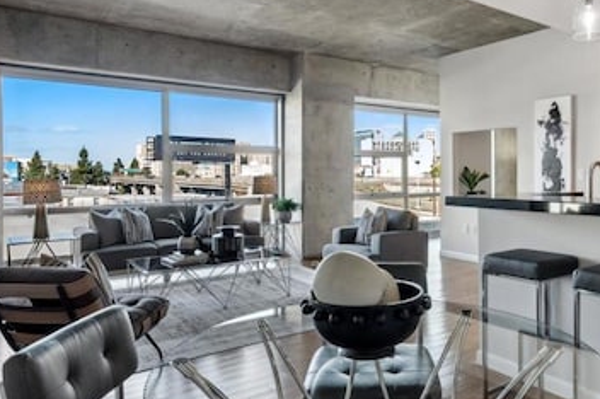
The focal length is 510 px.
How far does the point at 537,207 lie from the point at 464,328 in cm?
86

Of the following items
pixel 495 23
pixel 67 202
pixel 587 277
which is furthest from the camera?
pixel 67 202

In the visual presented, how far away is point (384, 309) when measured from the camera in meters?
1.39

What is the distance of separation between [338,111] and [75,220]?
3.78m

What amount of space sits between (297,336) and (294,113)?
579cm

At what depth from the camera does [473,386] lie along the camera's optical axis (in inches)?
75.2

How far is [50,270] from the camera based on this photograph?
2839 mm

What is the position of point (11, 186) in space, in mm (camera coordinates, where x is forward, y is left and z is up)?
(6672, 3299, 171)

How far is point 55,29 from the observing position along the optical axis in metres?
6.40

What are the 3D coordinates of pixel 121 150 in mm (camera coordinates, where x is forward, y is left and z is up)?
(7218, 2271, 656)

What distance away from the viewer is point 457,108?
7.06 metres

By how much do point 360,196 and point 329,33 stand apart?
318cm

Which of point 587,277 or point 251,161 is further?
point 251,161

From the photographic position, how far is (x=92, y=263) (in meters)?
3.30

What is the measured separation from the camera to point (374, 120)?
8.94m

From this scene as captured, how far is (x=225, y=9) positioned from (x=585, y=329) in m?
4.83

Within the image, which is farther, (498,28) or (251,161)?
(251,161)

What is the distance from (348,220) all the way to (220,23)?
3402 mm

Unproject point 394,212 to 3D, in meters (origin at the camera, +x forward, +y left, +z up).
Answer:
(5.74, -1.09, -0.14)

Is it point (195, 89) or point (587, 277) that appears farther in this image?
point (195, 89)

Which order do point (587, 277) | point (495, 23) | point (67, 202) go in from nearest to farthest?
point (587, 277) < point (495, 23) < point (67, 202)

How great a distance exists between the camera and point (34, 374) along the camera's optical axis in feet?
4.64

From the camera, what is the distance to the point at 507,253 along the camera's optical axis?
276 cm
